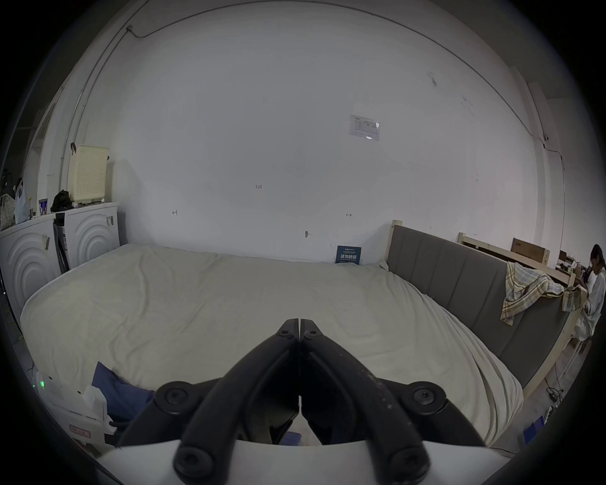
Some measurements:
Tell me how far into the scene the spot at pixel (364, 227) sits, measured from the camera.
(A) 280 millimeters
(B) 2462 millimeters
(C) 1193 millimeters
(D) 578 millimeters
(C) 1193 millimeters
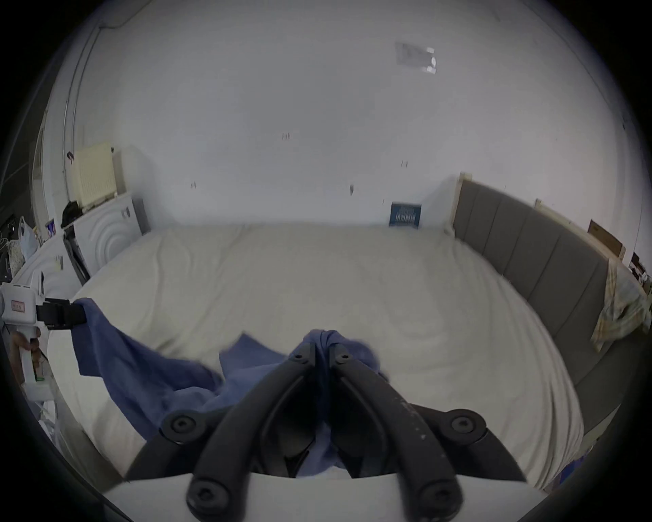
Tell me how far into the scene the spot at pixel (259, 112) sits, measured from the camera.
(A) 201 millimeters
(B) 767 millimeters
(C) 393 millimeters
(B) 767 millimeters
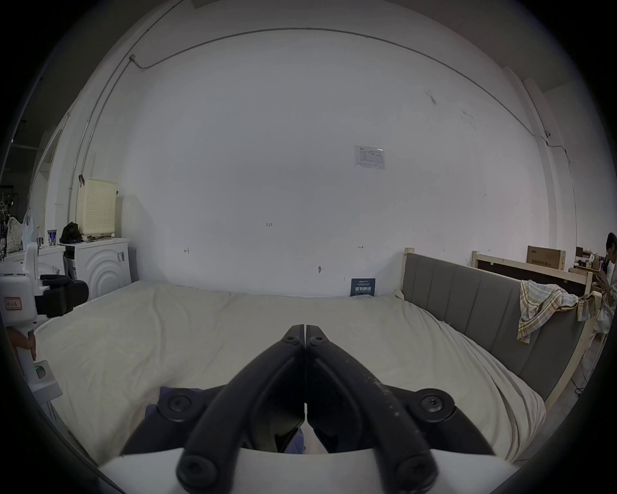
Tell me how far into the scene the spot at pixel (404, 145) sits, measured from the camera.
(A) 1135 millimeters
(B) 395 millimeters
(C) 670 millimeters
(D) 1924 millimeters
(A) 1135 millimeters
